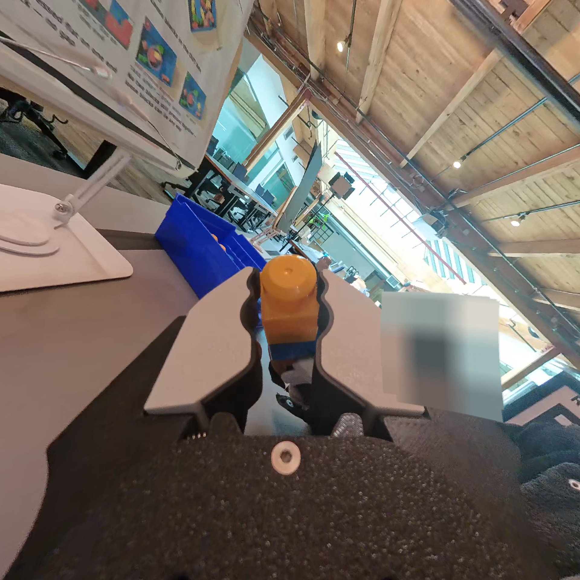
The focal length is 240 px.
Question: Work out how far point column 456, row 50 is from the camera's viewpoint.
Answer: about 103.9 inches

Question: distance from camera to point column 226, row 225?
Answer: about 25.5 inches

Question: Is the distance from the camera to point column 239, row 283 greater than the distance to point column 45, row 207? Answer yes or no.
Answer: no

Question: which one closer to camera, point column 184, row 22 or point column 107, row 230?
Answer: point column 184, row 22

